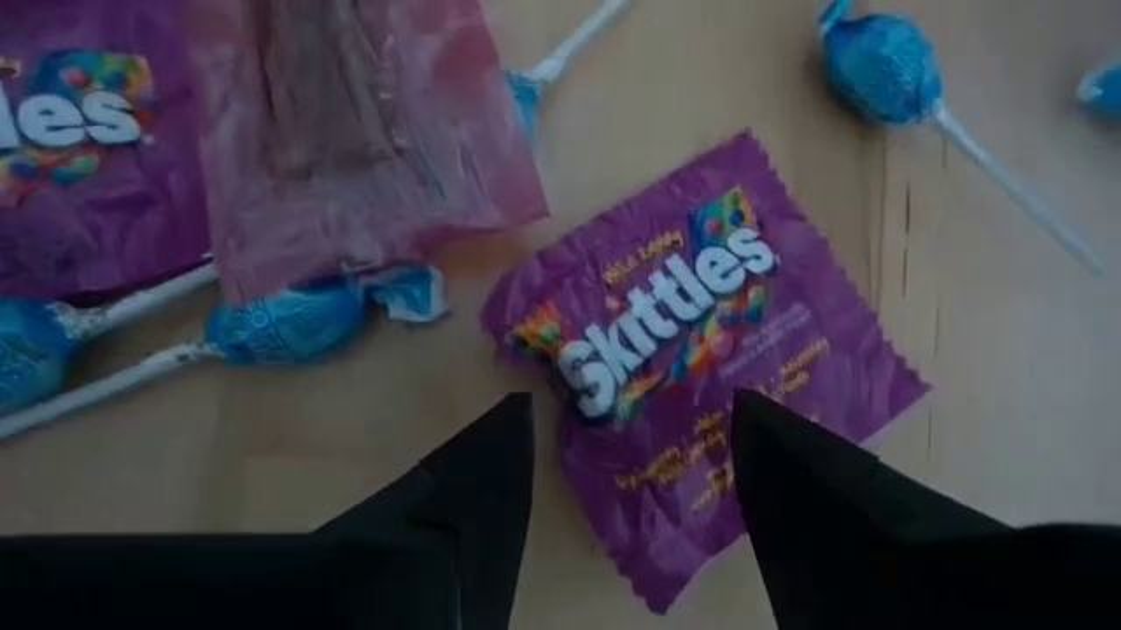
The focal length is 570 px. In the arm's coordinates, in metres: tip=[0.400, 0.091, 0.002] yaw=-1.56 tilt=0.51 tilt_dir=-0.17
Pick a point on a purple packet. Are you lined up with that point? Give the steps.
Purple packet: pixel (687, 303)
Going straight down, the gripper lands at: (621, 416)
Offset right in the picture: about 0.014 m
Offset up in the picture: about 0.023 m
Picture right, in the arm's axes = (cos(yaw), sin(yaw)) = (cos(-1.56), sin(-1.56)) = (0.011, -1.000)
Picture up, in the arm's axes = (-sin(yaw), cos(yaw)) = (1.000, 0.011)
Move = offset right * picture right + offset up * picture up = 0.014 * (0.011, -1.000) + 0.023 * (1.000, 0.011) = (0.023, -0.014) m
Goal = tip + move = (0.400, 0.091) + (0.023, -0.014) = (0.423, 0.077) m
Length of the move = sqrt(0.023^2 + (-0.014)^2) = 0.027 m
Lined up (within 0.02 m)? 0.027 >= 0.02, so no
